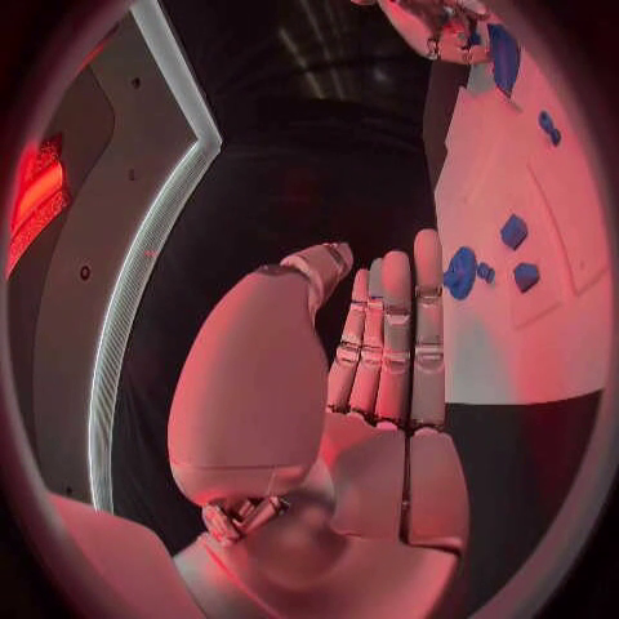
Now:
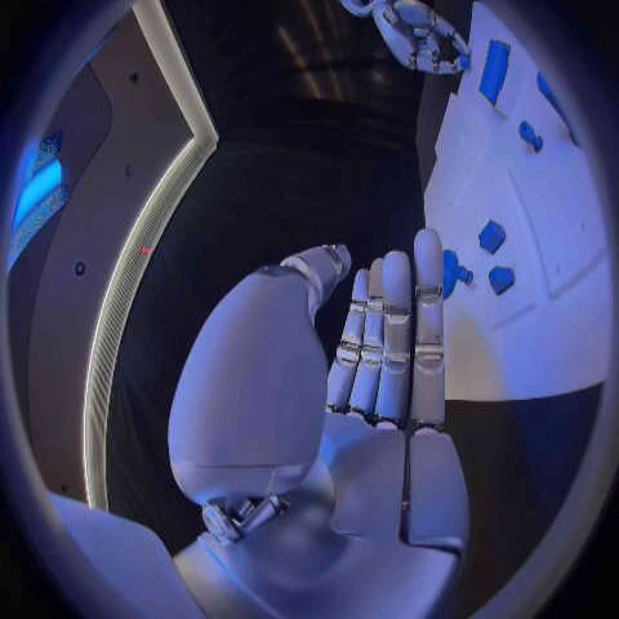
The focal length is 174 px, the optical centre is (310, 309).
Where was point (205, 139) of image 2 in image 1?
[209, 143]
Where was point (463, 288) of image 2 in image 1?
[483, 286]
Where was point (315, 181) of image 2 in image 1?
[320, 181]
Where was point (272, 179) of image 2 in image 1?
[277, 181]
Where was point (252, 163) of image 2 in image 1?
[256, 164]
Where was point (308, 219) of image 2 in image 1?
[315, 220]
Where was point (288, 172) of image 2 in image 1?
[293, 173]
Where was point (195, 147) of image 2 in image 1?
[199, 150]
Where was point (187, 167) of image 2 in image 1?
[191, 170]
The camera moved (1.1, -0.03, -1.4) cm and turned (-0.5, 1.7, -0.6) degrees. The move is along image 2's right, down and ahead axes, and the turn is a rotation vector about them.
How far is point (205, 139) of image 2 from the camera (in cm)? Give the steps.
Same point in image 1: (209, 143)
Lens distortion: too large to triangulate
Estimated depth: about 130.3 cm
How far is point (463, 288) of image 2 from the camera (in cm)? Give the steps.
Same point in image 1: (483, 286)
Lens distortion: too large to triangulate
Estimated depth: about 16.6 cm
